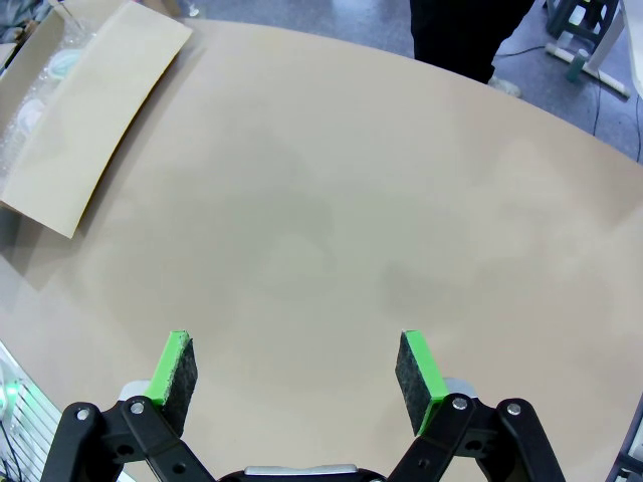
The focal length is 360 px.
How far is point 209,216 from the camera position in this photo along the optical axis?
37.4 centimetres

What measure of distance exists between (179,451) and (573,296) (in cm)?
36.9

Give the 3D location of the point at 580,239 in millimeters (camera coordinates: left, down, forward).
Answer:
(-272, -9, 317)

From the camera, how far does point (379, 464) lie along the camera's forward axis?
29.6 cm

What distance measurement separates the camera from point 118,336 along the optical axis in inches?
14.33

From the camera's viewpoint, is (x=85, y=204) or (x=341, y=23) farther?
(x=341, y=23)

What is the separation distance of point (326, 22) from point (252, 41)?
1288mm

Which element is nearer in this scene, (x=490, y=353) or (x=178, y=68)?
(x=490, y=353)

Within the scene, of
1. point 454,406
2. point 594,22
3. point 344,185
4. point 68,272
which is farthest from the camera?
point 594,22

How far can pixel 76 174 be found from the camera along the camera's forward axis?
0.373 m

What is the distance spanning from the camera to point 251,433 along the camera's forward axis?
12.56 inches

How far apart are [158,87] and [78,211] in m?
0.203

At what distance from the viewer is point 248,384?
331mm

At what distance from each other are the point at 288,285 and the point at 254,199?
97 mm

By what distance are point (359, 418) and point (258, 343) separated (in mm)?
118

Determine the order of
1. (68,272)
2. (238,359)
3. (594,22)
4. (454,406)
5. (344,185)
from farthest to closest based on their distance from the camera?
(594,22) > (68,272) > (344,185) > (238,359) > (454,406)

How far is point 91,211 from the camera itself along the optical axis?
40.7cm

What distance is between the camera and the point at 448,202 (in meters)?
0.347

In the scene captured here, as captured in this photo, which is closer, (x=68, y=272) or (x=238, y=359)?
(x=238, y=359)

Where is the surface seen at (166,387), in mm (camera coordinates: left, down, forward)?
(48, 43, 99)

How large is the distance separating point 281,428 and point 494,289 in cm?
24.2

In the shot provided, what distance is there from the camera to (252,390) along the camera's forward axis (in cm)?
32.9

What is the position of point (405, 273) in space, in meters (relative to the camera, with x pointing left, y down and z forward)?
(-0.078, 0.024, 0.336)
